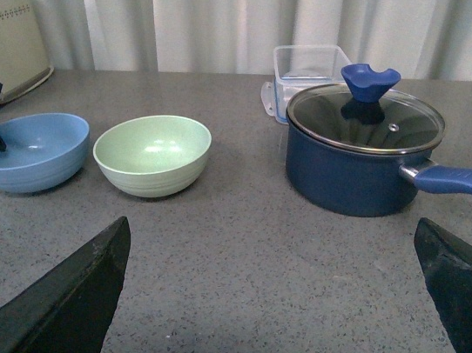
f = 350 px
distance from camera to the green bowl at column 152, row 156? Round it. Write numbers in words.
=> Forty-six centimetres.
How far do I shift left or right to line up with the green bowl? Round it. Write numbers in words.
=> Twelve centimetres to the left.
